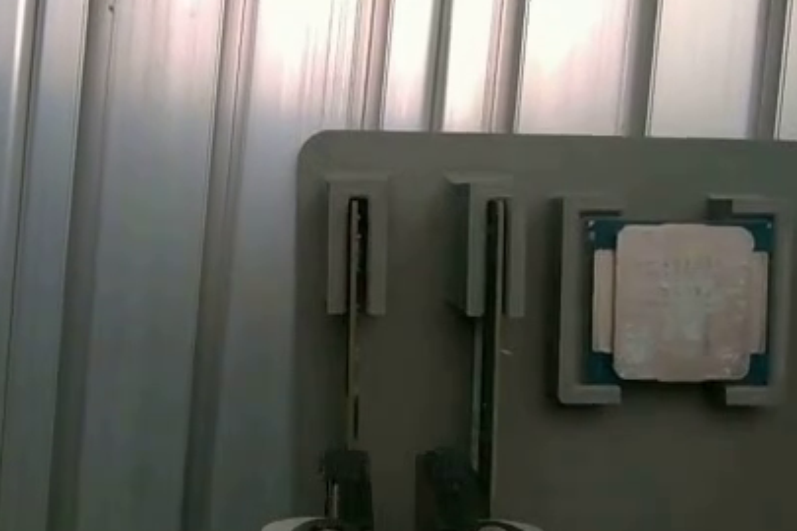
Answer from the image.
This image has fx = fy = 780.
The square silver processor at 679,288 is roughly 4.8 cm across.
